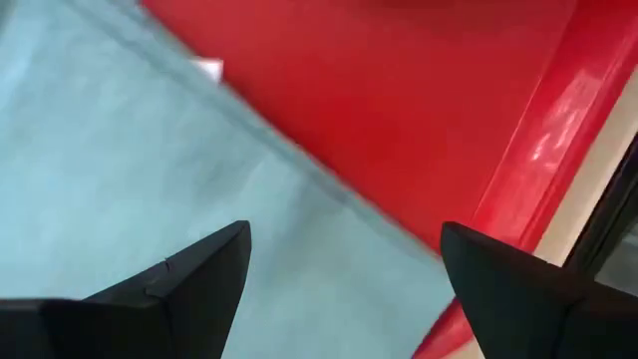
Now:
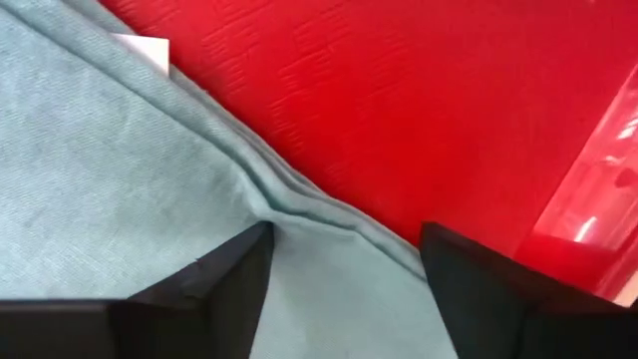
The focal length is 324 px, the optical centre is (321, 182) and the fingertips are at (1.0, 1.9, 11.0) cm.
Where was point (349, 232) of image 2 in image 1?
[339, 204]
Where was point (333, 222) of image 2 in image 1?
[328, 195]
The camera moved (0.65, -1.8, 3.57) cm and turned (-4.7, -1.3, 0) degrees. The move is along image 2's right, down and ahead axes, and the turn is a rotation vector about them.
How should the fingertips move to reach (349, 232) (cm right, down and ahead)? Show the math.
Same point in image 1: (339, 204)
Lens distortion: small
Without the rotation = (339, 204) rotated by (4.7, 1.3, 0) degrees = (346, 177)
Parallax in y = 177 − 232 = -55 px
Pixels from centre = 177 − 182 = -5 px
Depth = (focal length × move down − pixels from centre × move ahead) / parallax = (324 × (-1.8) − (-5) × 3.57) / (-55) = (-583.2 − (-17.85)) / (-55) = -565.35 / (-55) = 10.3 cm
Right of the camera = (x − centre x) × depth / focal length = (349 − 321) × 10.3 / 324 = 0.9 cm
Down from the camera = (y − centre y) × depth / focal length = (232 − 182) × 10.3 / 324 = 1.6 cm
From the fingertips = (right, down, depth) − fingertips = (0.9, 1.6, 10.3) − (1.0, 1.9, 11.0) = (-0.1, -0.3, -0.7) cm
Between the fingers? yes
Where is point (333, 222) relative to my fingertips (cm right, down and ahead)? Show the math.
Same point in image 1: (328, 195)
Lens distortion: small
Without the rotation = (328, 195) rotated by (4.7, 1.3, 0) degrees = (335, 168)
Parallax in y = 168 − 222 = -54 px
Pixels from centre = 168 − 182 = -14 px
Depth = (focal length × move down − pixels from centre × move ahead) / parallax = (324 × (-1.8) − (-14) × 3.57) / (-54) = (-583.2 − (-49.98)) / (-54) = -533.22 / (-54) = 9.9 cm
Right of the camera = (x − centre x) × depth / focal length = (333 − 321) × 9.9 / 324 = 0.4 cm
Down from the camera = (y − centre y) × depth / focal length = (222 − 182) × 9.9 / 324 = 1.2 cm
From the fingertips = (right, down, depth) − fingertips = (0.4, 1.2, 9.9) − (1.0, 1.9, 11.0) = (-0.6, -0.7, -1.1) cm
Between the fingers? maybe
